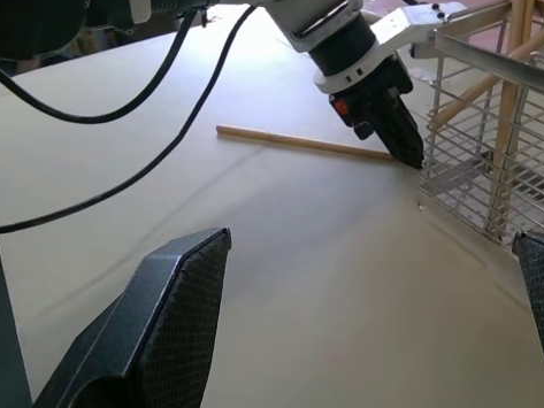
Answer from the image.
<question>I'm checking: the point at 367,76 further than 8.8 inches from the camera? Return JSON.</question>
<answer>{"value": true}</answer>
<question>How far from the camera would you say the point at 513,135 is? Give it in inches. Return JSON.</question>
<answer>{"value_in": 10.0}</answer>
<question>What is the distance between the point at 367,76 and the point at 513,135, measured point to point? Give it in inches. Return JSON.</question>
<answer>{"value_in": 4.9}</answer>
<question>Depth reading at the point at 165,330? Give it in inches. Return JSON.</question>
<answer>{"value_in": 2.5}</answer>
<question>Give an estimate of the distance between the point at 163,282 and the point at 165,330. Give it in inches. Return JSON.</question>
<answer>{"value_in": 0.3}</answer>
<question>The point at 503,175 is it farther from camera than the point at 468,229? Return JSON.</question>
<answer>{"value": false}</answer>
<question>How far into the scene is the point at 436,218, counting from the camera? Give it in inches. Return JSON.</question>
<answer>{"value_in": 13.1}</answer>
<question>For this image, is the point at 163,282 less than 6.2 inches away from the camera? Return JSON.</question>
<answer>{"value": true}</answer>
